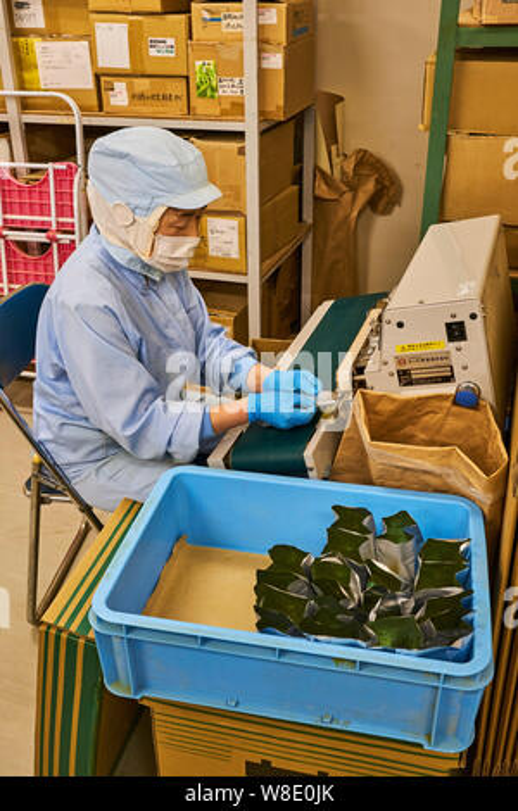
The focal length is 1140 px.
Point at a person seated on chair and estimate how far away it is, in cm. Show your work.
Position in the image: (145, 332)
Endpoints: (138, 128), (145, 497)
Apparent size = √((145 - 138)² + (497 - 128)²) = 369 px
Real size ≈ 82.7 cm
Depth = focal length · real size / apparent size = 1140 · 82.7 / 369 = 255.5 cm
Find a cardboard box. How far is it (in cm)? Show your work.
Position in the image: (277, 748)
Endpoints: (156, 737), (456, 765)
Apparent size = √((456 - 156)² + (765 - 737)²) = 301 px
Real size ≈ 53.5 cm
Depth = focal length · real size / apparent size = 1140 · 53.5 / 301 = 202.6 cm
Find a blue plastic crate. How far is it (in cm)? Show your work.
Position in the image: (273, 656)
Endpoints: (107, 570), (491, 670)
Apparent size = √((491 - 107)² + (670 - 570)²) = 397 px
Real size ≈ 66.1 cm
Depth = focal length · real size / apparent size = 1140 · 66.1 / 397 = 189.8 cm
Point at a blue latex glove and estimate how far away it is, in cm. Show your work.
Position in the image: (282, 408)
Endpoints: (249, 408), (315, 408)
Apparent size = 315 - 249 = 66 px
Real size ≈ 14.0 cm
Depth = focal length · real size / apparent size = 1140 · 14.0 / 66 = 241.8 cm
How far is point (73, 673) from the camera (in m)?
2.114
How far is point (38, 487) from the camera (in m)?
2.817
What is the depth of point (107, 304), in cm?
249.7
